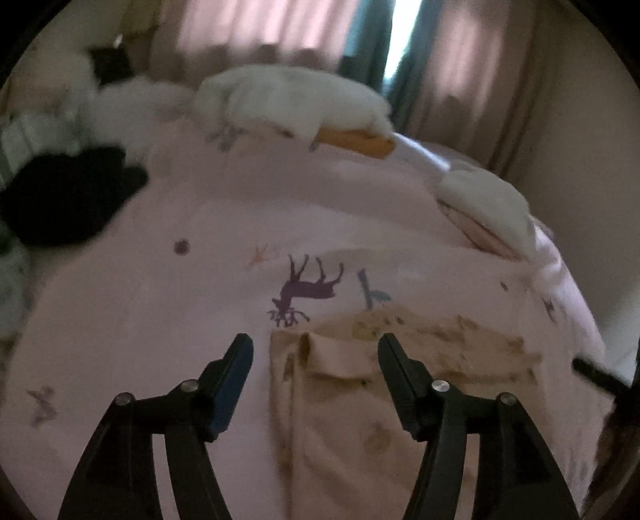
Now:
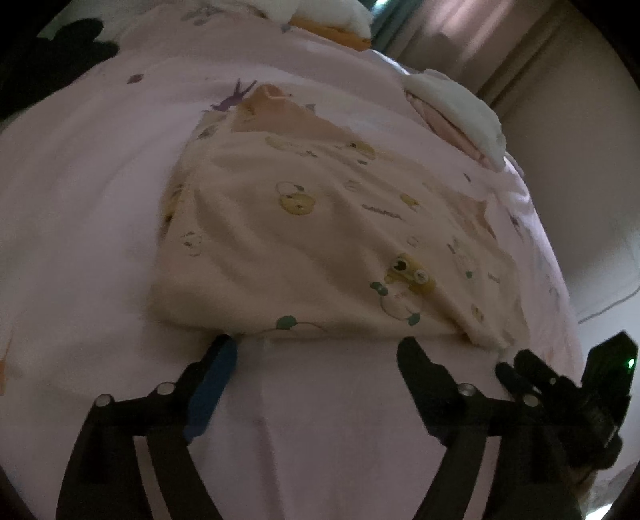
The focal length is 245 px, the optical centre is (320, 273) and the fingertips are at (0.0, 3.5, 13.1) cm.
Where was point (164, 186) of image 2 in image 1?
[268, 427]
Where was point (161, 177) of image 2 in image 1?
[260, 415]
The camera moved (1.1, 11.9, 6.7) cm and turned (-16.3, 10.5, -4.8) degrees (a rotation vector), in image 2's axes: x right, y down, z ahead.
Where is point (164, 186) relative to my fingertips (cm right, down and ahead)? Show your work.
Match in image 1: (268, 427)
Lens distortion: too large to triangulate
Estimated depth ≈ 11.5 cm
Right of the camera ≈ -9.2 cm
Down from the camera ≈ -5.1 cm
From the fingertips = (right, down, depth) - fingertips = (-9.2, -5.1, 11.5) - (0.0, 3.5, 13.1) = (-9.2, -8.6, -1.6) cm
Between the fingers? no
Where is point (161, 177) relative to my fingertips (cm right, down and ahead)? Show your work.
Match in image 1: (260, 415)
Lens distortion: too large to triangulate
Estimated depth ≈ 11.8 cm
Right of the camera ≈ -9.8 cm
Down from the camera ≈ -5.9 cm
From the fingertips = (right, down, depth) - fingertips = (-9.8, -5.9, 11.8) - (0.0, 3.5, 13.1) = (-9.8, -9.4, -1.3) cm
Between the fingers? no
